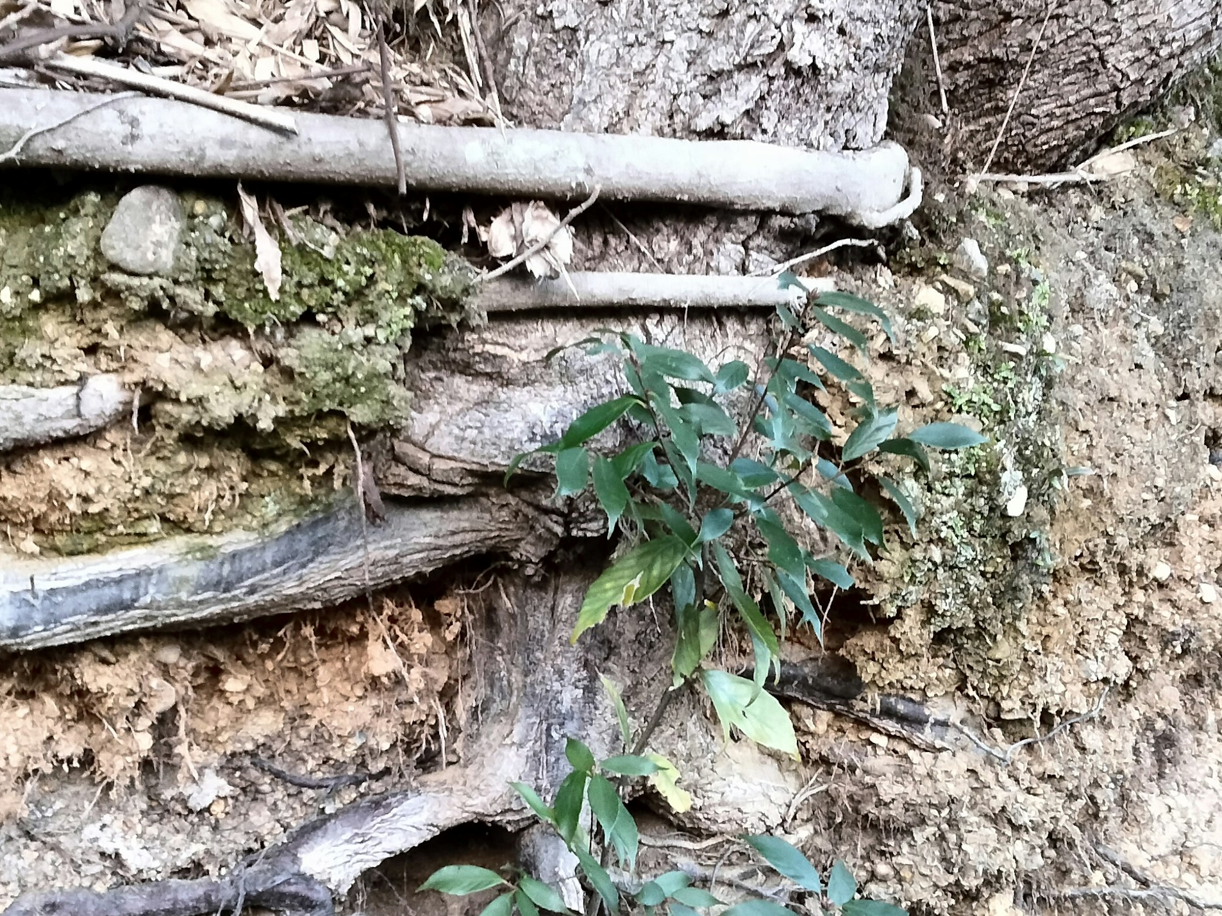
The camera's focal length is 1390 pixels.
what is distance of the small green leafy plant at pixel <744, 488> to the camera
Roughly 94.8 centimeters
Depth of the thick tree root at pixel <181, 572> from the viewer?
Roughly 103.1 centimeters
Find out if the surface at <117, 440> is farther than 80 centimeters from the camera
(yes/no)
Yes
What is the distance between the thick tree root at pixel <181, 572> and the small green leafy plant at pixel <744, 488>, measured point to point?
Roughly 42.1 centimeters
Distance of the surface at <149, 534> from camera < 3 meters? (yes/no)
Yes
